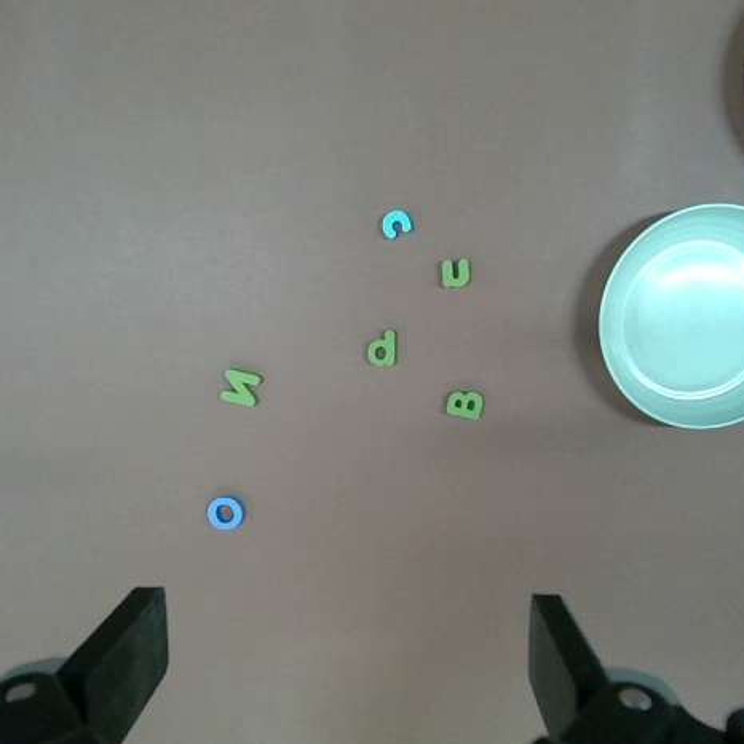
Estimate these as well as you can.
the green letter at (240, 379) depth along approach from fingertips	0.408 m.
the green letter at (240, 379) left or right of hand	Left.
